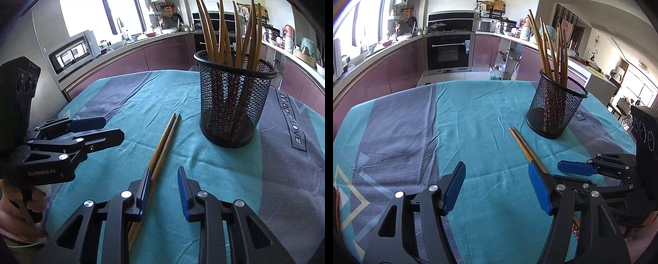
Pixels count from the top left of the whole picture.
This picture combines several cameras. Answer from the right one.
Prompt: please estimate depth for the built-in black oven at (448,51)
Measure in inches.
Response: 67.4 inches.

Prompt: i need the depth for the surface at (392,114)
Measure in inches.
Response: 7.1 inches.

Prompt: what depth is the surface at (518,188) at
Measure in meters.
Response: 0.140 meters.

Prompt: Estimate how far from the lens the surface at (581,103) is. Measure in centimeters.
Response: 34.6 centimeters.

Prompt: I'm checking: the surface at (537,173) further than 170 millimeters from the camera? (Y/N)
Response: N.

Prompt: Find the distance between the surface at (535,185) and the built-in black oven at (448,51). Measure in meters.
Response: 2.303 meters.

